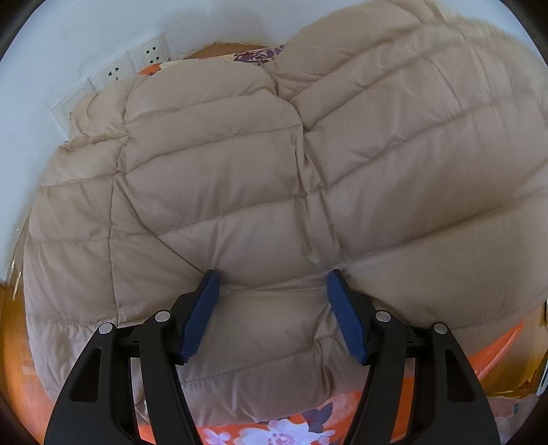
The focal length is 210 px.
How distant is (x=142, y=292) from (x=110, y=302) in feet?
0.072

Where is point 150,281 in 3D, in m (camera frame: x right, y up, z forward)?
(-0.063, -0.029, 0.095)

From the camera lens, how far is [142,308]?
87 millimetres

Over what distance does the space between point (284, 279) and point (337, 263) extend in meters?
0.032

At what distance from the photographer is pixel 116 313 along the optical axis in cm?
8.2

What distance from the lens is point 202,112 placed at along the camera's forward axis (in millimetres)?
134

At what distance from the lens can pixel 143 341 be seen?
0.056 metres

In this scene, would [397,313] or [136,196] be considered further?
[136,196]

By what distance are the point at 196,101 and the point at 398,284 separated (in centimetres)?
18.5

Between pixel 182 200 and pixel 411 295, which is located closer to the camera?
pixel 411 295

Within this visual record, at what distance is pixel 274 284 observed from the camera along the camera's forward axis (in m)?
0.116

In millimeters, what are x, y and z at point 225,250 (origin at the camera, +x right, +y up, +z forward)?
(-25, -13, 111)

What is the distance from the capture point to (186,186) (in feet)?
0.366

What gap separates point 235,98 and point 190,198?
3.67 inches

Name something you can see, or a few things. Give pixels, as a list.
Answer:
- plain white wall (102, 30)
- orange floral cloth (281, 433)

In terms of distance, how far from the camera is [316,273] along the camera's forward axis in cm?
11.8

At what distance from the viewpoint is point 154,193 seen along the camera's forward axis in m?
0.109
